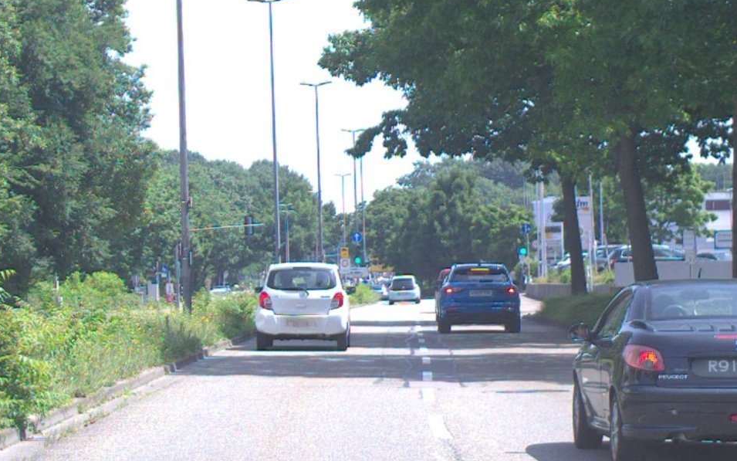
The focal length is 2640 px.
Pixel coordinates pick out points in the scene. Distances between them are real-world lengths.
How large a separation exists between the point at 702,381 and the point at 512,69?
109 ft

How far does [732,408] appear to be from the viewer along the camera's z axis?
17572 mm

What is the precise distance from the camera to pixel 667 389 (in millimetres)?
17681

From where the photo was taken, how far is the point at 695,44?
35.7 metres

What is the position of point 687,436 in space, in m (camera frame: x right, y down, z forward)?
(2.13, 1.37, 17.79)

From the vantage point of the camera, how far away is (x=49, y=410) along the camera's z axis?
22.3m

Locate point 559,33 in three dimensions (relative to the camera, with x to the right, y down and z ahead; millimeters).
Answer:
(3519, -3609, 49125)

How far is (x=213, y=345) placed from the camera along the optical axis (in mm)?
41452

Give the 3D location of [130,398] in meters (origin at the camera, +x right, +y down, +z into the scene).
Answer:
(-2.59, 1.81, 28.61)

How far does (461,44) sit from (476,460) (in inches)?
1290

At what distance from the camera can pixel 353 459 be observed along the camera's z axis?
67.6 feet

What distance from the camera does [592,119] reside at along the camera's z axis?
53020 mm

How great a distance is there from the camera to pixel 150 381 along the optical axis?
31.8 metres

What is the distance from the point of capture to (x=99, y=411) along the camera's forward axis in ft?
85.4

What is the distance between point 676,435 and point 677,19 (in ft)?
66.5
